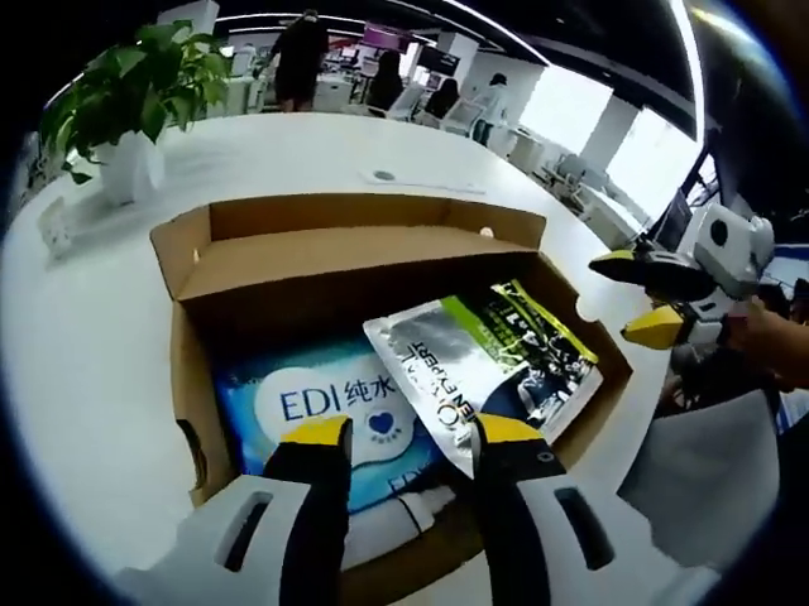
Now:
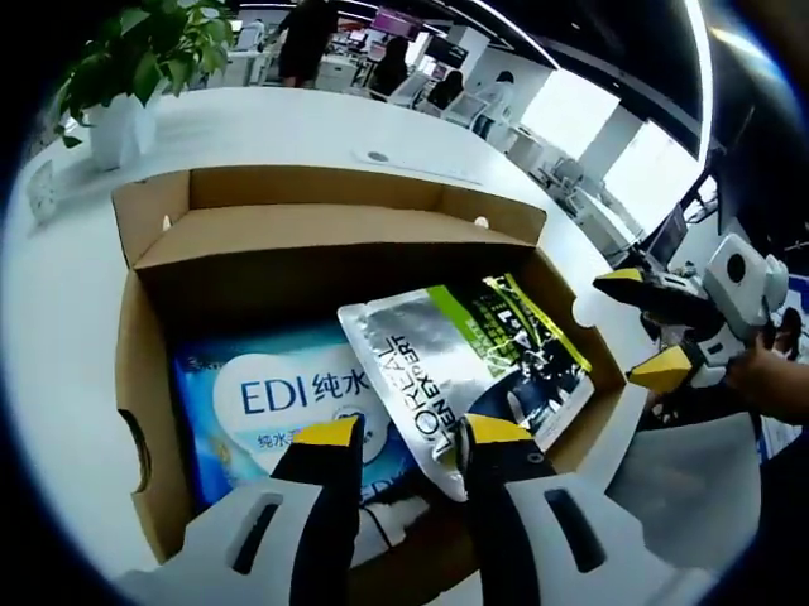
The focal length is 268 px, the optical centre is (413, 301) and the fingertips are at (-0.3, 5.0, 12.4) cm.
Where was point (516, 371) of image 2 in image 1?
[525, 367]
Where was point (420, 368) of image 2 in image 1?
[439, 369]
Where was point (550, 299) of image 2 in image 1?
[555, 299]
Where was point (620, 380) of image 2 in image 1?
[626, 368]
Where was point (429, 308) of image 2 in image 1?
[443, 317]
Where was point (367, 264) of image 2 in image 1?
[386, 282]
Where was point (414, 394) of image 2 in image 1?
[435, 392]
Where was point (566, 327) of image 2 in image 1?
[572, 324]
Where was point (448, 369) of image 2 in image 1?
[463, 370]
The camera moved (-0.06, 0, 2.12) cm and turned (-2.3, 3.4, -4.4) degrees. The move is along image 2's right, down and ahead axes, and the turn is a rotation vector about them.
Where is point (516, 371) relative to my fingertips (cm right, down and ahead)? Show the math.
Same point in image 1: (525, 367)
Lens distortion: too large to triangulate
Depth by eye ≈ 15.5 cm
Right of the camera ≈ 6.4 cm
Down from the camera ≈ 4.4 cm
Offset = (right, down, depth) - fingertips = (6.4, 4.4, 15.5) - (-0.3, 5.0, 12.4) = (6.7, -0.6, 3.1) cm
Between the fingers? no
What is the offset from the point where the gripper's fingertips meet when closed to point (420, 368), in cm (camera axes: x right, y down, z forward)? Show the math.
Same point in image 1: (439, 369)
Lens distortion: small
Corrected for the turn = (439, 369) rotated by (2.3, -3.4, 4.4) degrees = (418, 359)
Parallax in y = 359 - 368 = -9 px, too small to triangulate
Depth by eye ≈ 13.7 cm
Right of the camera = (x - centre x) * depth / focal length = (420 - 413) * 13.7 / 268 = 0.4 cm
Down from the camera = (y - centre y) * depth / focal length = (368 - 301) * 13.7 / 268 = 3.4 cm
Offset = (right, down, depth) - fingertips = (0.4, 3.4, 13.7) - (-0.3, 5.0, 12.4) = (0.7, -1.6, 1.3) cm
Between the fingers? maybe
